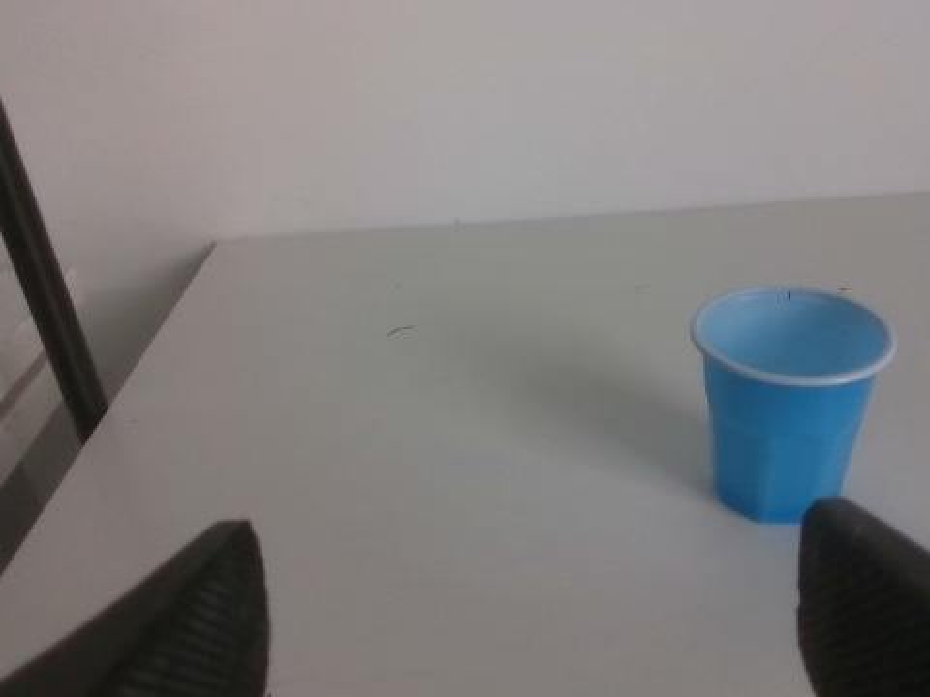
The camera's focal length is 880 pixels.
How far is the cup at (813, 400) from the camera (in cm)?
32.9
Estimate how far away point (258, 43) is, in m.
0.591
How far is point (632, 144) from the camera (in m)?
0.626
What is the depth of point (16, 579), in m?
0.359
